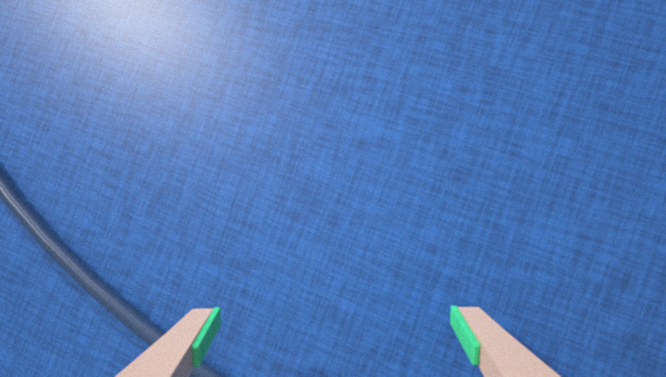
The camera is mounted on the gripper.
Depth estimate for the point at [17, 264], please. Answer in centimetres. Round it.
Approx. 21 cm

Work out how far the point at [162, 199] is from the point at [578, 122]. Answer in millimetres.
Approx. 153 mm

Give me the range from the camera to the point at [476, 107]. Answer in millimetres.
Approx. 167 mm

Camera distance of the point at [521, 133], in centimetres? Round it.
Approx. 16 cm

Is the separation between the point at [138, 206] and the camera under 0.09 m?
No

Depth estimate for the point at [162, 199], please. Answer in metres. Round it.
Approx. 0.19 m

